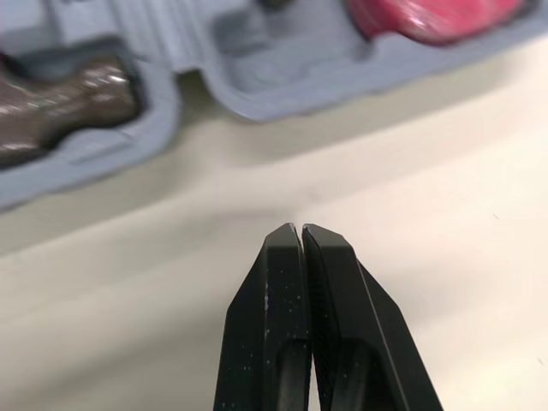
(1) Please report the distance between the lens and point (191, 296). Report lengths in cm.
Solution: 10 centimetres
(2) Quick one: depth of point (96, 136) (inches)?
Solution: 3 inches
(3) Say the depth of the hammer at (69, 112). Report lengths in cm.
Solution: 8 centimetres
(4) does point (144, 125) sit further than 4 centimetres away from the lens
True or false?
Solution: true
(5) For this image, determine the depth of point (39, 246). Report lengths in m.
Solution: 0.10 metres
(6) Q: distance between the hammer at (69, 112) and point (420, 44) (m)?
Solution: 0.10 metres
